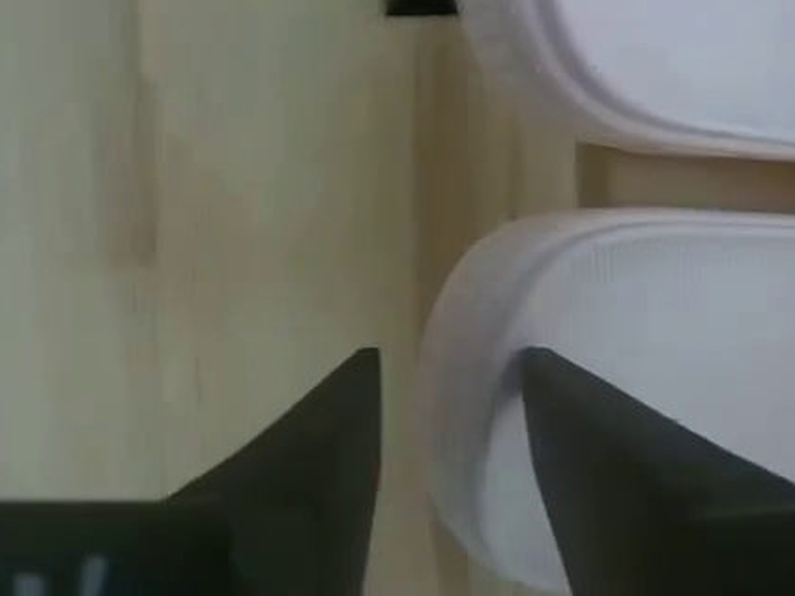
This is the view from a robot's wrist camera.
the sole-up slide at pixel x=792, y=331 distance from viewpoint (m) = 0.140
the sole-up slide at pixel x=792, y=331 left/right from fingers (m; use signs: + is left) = -0.078
